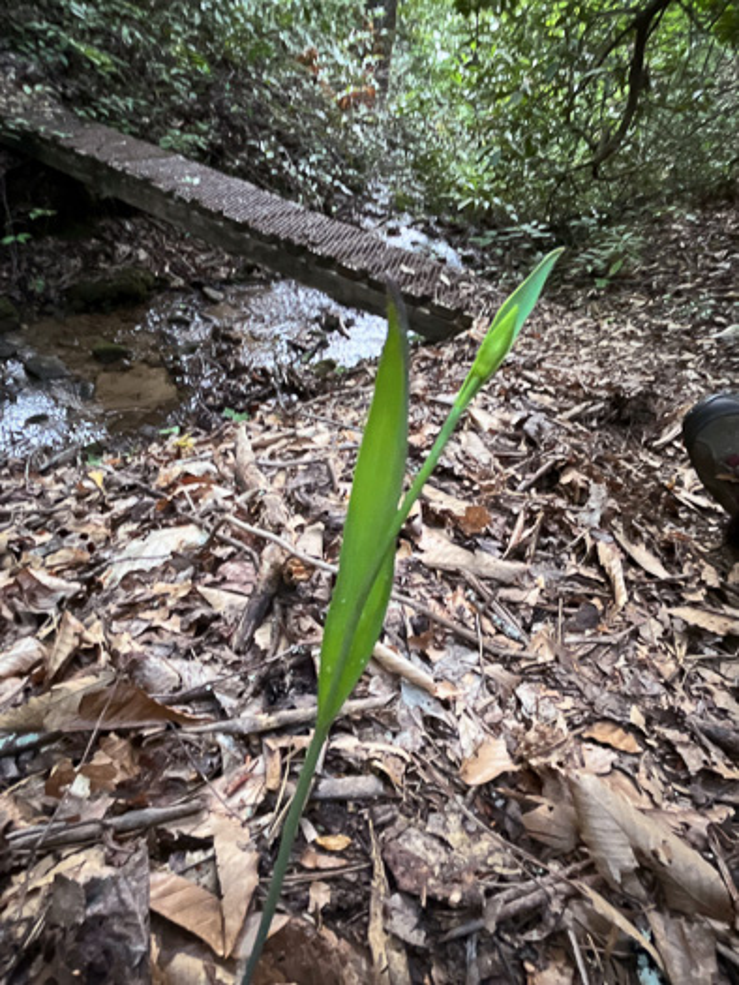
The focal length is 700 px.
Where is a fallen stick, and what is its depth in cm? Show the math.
Position in the image: (394, 595)
Edge pixels: (229, 516), (533, 655)
Size in the image = √((533 − 229)² + (655 − 516)²) = 334 px
Real size ≈ 25.3 cm
Depth = focal length × real size ÷ size in the image = 700 × 25.3 ÷ 334 = 53.0 cm
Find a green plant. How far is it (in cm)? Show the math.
Position in the image: (379, 537)
Edge pixels: (244, 982), (559, 250)
Size in the image = √((559 − 244)² + (982 − 250)²) = 797 px
Real size ≈ 25.3 cm
Depth = focal length × real size ÷ size in the image = 700 × 25.3 ÷ 797 = 22.2 cm
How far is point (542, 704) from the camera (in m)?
0.485
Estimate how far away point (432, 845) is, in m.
0.386
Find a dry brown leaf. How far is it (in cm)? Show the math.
Position in the image: (644, 848)
Edge pixels: (569, 783), (730, 918)
Size in the image = √((730 − 569)² + (918 − 783)²) = 210 px
Real size ≈ 11.4 cm
Depth = focal length × real size ÷ size in the image = 700 × 11.4 ÷ 210 = 38.0 cm
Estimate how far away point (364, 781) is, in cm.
41.5
